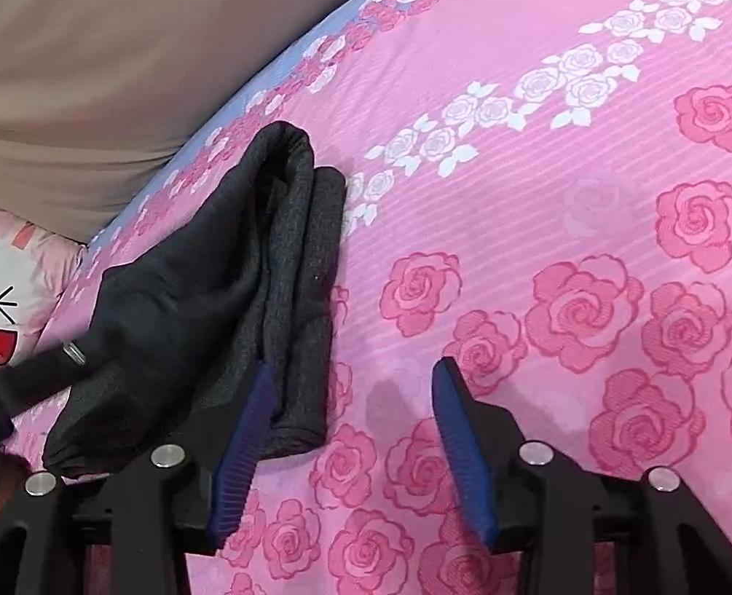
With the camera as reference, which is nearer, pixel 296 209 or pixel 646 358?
pixel 646 358

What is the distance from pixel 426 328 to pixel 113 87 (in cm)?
59.9

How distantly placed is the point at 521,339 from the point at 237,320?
0.396 feet

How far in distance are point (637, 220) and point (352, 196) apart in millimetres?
159

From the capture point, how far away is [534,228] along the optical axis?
0.519 ft

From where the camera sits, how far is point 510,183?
0.580ft

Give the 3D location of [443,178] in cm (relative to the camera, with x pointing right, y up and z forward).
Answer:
(3.8, 5.7, 20.6)

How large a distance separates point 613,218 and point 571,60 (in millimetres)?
108

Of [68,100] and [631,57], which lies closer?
[631,57]

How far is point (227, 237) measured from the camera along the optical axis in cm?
19.2

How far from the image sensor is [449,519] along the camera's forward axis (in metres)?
0.122

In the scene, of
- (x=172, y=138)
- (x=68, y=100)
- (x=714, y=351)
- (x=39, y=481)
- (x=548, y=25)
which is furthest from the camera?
(x=172, y=138)

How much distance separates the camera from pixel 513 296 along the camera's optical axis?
0.150 meters

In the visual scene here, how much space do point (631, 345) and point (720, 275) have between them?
0.036 metres

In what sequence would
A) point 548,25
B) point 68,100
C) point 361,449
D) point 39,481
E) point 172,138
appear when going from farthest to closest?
point 172,138 → point 68,100 → point 548,25 → point 361,449 → point 39,481

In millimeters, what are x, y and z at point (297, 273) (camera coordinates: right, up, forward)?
(-32, 11, 204)

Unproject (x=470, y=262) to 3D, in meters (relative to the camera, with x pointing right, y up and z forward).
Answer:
(0.041, 0.013, 0.170)

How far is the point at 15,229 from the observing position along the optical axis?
2.451 ft

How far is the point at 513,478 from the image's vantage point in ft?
0.247

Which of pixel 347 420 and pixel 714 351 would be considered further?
pixel 347 420

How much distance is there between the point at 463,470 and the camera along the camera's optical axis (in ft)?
0.289

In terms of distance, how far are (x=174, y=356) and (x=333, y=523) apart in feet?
0.297

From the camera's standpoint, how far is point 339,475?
156 mm
